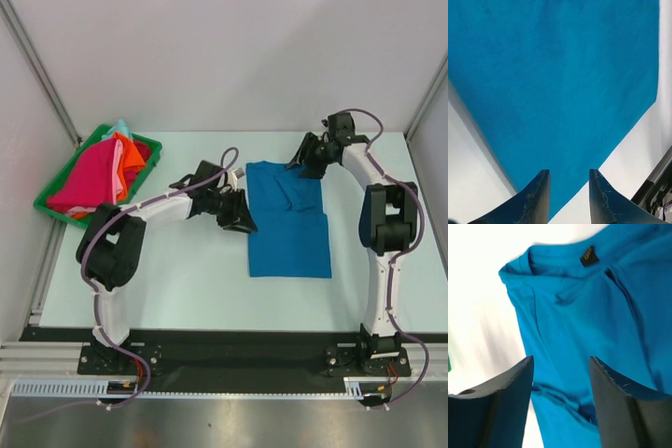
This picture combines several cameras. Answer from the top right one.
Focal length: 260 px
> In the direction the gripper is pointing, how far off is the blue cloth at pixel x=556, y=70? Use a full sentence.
The approach depth from the fingertips to the blue cloth at pixel x=556, y=70 is about 90 mm.
